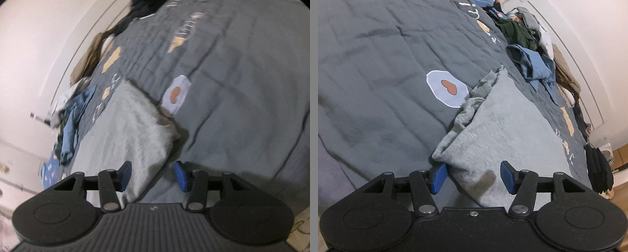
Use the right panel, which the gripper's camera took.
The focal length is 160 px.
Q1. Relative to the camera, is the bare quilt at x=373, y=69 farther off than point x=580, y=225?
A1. yep

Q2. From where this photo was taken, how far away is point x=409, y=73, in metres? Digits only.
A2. 0.174

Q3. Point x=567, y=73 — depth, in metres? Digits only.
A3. 1.233

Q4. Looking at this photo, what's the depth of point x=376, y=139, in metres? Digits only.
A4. 0.118

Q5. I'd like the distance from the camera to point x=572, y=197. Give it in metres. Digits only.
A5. 0.061

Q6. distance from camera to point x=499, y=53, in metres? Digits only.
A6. 0.443

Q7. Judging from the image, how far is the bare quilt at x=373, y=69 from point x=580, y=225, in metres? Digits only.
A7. 0.206

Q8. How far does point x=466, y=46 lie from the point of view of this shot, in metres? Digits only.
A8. 0.314

